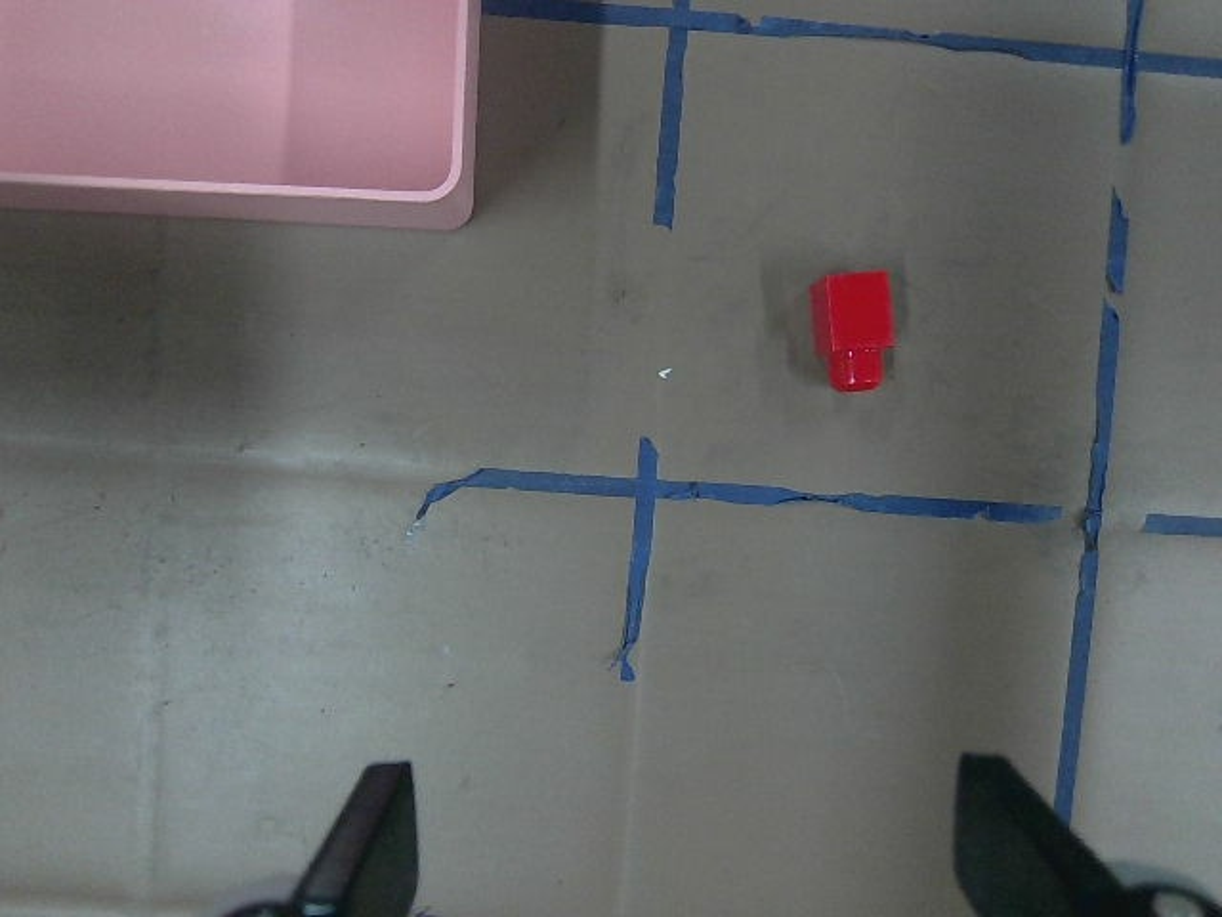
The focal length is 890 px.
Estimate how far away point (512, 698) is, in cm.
46.5
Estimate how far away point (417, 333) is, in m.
0.453
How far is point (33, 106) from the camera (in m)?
0.438
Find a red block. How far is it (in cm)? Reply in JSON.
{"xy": [854, 325], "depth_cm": 42.7}
